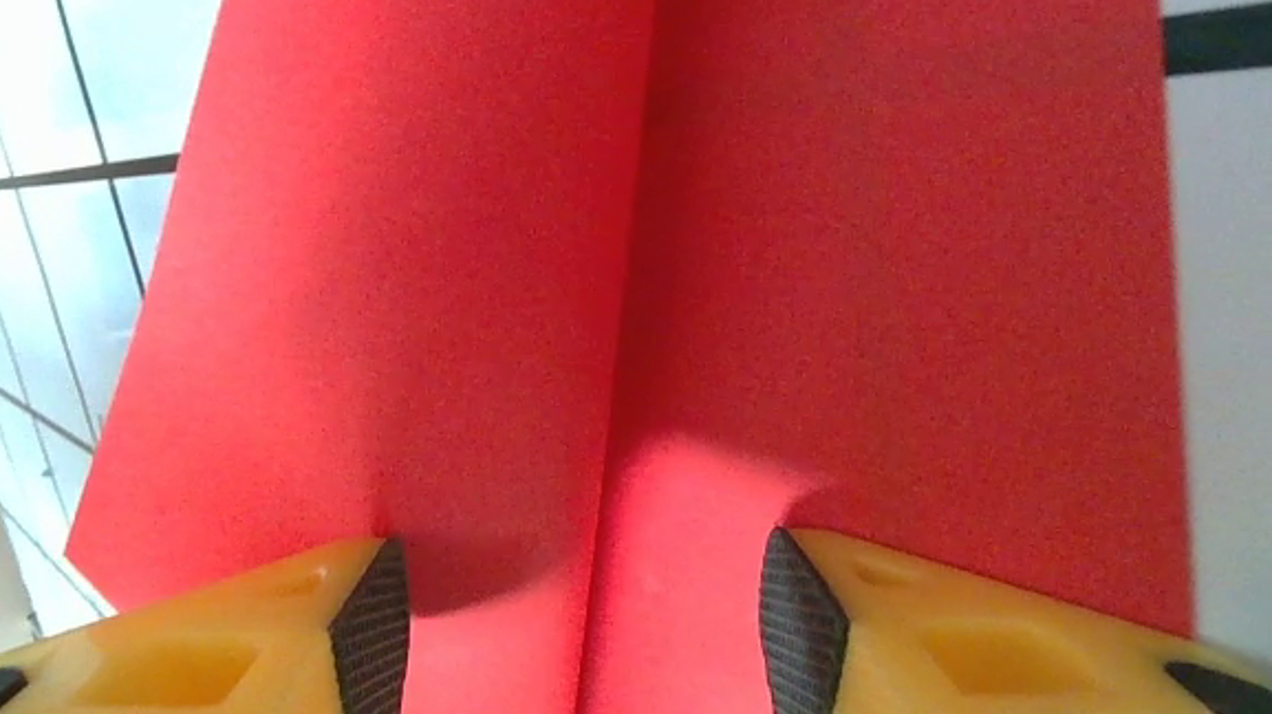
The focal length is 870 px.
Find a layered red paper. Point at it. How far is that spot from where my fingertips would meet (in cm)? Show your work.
Where the fingertips would meet: pixel (587, 577), depth ≈ 9.3 cm
Layered red paper: pixel (673, 175), depth ≈ 8.7 cm
Forward = object depth - fingertip depth = 8.7 - 9.3 = -0.6 cm
Right of the fingertips ≈ 0.8 cm
Down from the fingertips ≈ -4.3 cm
Total distance = √(forward² + right² + down²) = √((-0.6)² + 0.8² + (-4.3)²) = 4.4 cm
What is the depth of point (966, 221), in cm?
6.9
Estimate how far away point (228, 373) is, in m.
0.09
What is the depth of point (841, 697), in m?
0.07
